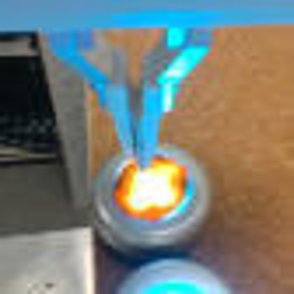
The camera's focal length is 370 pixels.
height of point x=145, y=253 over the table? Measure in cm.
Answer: Around 2.8 cm.
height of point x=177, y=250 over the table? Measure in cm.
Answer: Around 2.4 cm.
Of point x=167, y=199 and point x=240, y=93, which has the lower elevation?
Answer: Point x=240, y=93.
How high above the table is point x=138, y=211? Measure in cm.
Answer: Around 4.2 cm.
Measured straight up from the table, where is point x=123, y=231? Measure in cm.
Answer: Around 3.7 cm.
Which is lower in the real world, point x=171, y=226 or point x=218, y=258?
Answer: Point x=218, y=258.
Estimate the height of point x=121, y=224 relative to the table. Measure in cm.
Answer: Around 3.9 cm.
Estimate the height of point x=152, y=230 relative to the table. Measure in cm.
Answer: Around 3.9 cm.
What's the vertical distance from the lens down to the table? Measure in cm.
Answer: Around 21.6 cm.
